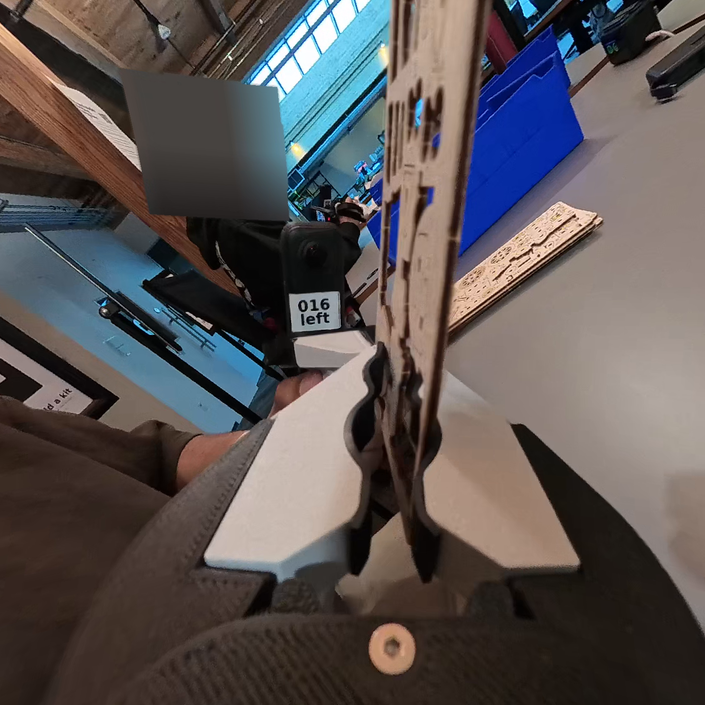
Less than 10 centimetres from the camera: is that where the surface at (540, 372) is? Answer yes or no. No.
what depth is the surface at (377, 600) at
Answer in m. 0.208 metres.
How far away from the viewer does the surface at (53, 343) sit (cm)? 373.8 centimetres.
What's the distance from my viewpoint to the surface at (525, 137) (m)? 0.476 metres.
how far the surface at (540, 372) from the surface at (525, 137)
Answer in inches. 14.8 inches.
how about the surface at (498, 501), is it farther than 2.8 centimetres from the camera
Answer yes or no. Yes.
